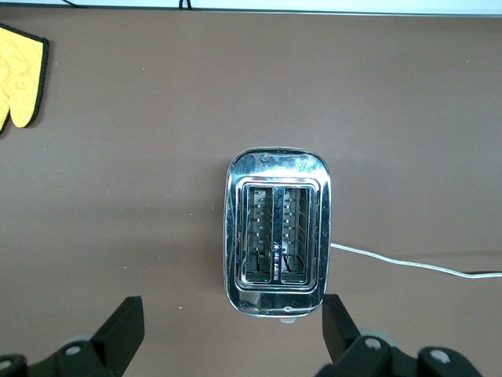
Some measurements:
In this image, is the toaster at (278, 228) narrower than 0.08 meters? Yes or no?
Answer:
No
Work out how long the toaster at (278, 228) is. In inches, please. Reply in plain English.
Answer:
The actual length of the toaster at (278, 228) is close to 9.7 inches.
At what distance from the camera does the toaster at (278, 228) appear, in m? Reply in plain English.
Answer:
Measured from the camera, the toaster at (278, 228) is 0.441 meters away.
